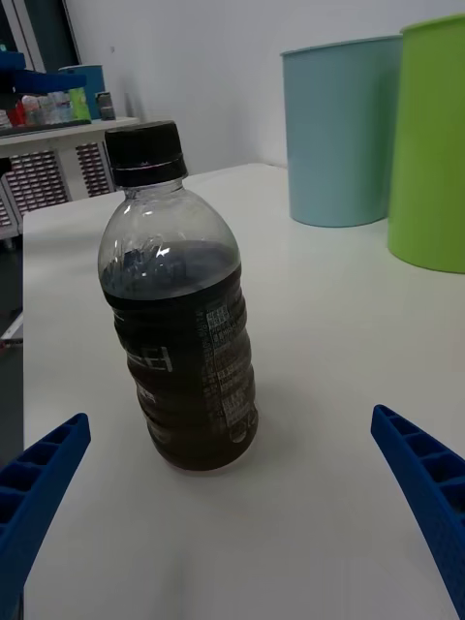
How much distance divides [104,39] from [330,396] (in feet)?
7.872

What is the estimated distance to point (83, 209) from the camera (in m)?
0.809

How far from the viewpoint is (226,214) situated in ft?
2.169

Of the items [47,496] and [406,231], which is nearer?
[47,496]

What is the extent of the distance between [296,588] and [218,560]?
0.038 m

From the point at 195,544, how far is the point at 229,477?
4.1cm

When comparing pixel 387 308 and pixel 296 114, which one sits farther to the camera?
pixel 296 114

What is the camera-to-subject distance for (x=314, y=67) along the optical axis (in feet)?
1.479

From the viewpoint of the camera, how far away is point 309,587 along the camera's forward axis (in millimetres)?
166

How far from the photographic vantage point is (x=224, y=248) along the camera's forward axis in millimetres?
173

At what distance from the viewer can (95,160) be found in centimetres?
286.3

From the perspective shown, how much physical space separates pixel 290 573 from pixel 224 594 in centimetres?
3.1

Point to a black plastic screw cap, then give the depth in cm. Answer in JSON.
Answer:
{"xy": [145, 153], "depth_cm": 15.2}

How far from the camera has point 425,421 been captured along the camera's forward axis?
23.6 centimetres

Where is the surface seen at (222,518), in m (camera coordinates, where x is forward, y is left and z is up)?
(0.197, 0.003, -0.107)

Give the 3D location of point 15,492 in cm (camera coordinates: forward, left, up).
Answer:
(9.7, 5.5, -4.6)

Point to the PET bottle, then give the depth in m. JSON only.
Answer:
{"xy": [179, 310], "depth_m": 0.164}

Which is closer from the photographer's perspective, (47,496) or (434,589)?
(47,496)

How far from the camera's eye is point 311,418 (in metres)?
0.250
